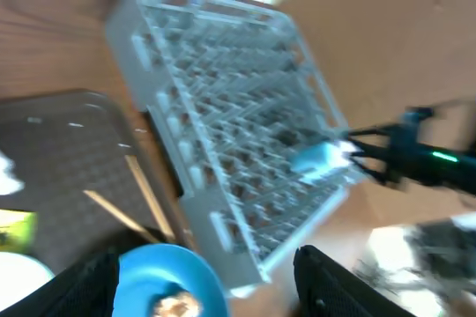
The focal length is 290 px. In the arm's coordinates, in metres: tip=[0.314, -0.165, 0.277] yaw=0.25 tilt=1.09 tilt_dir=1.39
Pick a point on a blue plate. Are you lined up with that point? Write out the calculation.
Blue plate: pixel (165, 269)
Spot straight below the gripper: (36, 290)
Error right in the picture ≈ 0.142 m
Error up in the picture ≈ 0.030 m
Picture right, in the arm's axes = (cos(yaw), sin(yaw)) = (cos(0.25), sin(0.25)) = (0.969, 0.247)
Picture up, in the arm's axes = (-sin(yaw), cos(yaw)) = (-0.247, 0.969)
Move = error right × picture right + error up × picture up = 0.142 × (0.969, 0.247) + 0.030 × (-0.247, 0.969) = (0.130, 0.064) m
Goal = tip + move = (0.314, -0.165) + (0.130, 0.064) = (0.444, -0.101) m
Distance to move = √(0.130² + 0.064²) = 0.145 m
Lined up (within 0.02 m)? 0.145 ≥ 0.02, so no
